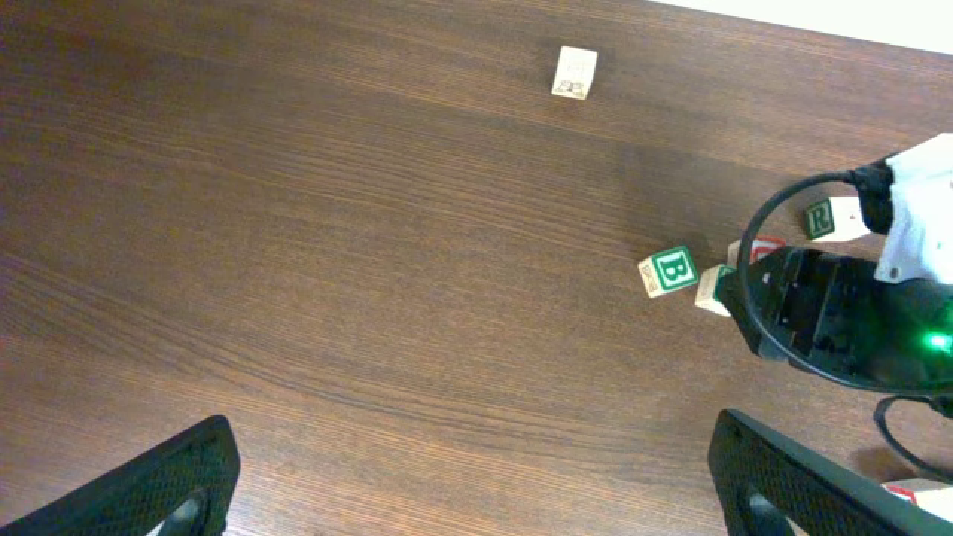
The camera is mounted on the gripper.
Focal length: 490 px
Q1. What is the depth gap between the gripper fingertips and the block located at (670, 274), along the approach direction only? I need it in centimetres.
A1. Approximately 25.8 cm

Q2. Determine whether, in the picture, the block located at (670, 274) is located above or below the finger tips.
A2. Above

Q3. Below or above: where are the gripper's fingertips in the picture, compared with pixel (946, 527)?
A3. Above

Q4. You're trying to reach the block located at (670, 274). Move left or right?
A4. Right

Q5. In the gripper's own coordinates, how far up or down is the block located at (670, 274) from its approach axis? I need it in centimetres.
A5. Down: 9.4 cm

